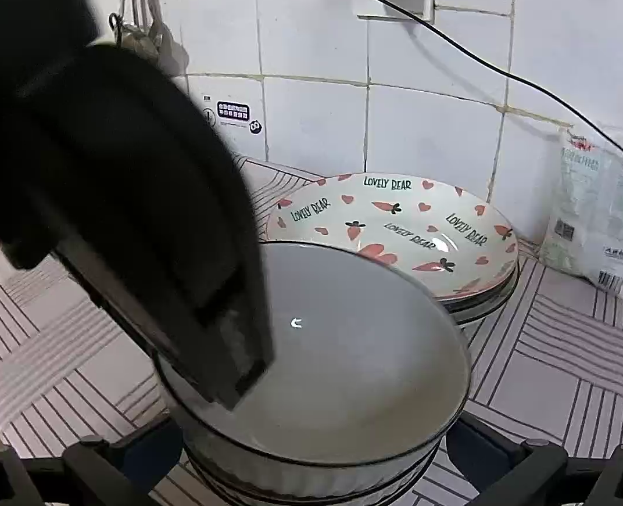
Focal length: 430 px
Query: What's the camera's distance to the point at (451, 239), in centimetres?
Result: around 36.0 cm
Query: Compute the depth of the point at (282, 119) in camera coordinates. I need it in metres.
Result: around 0.535 m
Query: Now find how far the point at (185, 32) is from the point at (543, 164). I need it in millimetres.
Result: around 493 mm
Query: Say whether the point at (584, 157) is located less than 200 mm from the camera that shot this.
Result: no
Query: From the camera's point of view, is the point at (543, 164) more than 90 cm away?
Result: no
